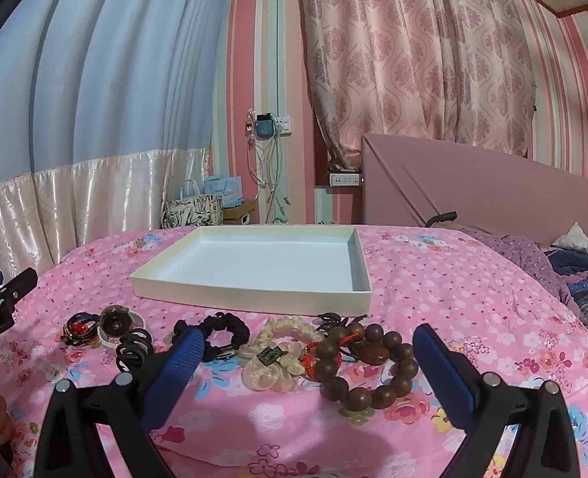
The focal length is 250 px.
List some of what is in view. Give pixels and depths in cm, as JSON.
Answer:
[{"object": "shallow box", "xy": [248, 296], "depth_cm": 28.2}]

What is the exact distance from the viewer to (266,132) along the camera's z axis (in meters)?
1.169

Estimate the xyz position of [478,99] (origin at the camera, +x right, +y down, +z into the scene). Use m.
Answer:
(0.997, -0.790, 0.965)

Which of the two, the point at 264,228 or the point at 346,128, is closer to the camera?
the point at 264,228

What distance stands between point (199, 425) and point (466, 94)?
154.0cm

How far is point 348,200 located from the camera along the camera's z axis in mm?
1254

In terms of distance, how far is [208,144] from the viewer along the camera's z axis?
1.228 m

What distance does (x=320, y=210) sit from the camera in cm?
128.5

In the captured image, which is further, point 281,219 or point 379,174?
point 281,219

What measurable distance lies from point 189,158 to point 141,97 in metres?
0.552

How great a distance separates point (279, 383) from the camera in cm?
17.9

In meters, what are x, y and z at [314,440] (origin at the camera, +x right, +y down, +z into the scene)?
(0.012, 0.135, 0.131)

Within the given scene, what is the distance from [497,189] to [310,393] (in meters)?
1.426

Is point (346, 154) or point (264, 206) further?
point (264, 206)

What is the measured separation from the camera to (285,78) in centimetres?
108.8

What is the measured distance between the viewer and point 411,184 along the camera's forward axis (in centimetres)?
107.8

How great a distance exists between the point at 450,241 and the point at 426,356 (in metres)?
0.479

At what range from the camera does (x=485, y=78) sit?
89.9 cm
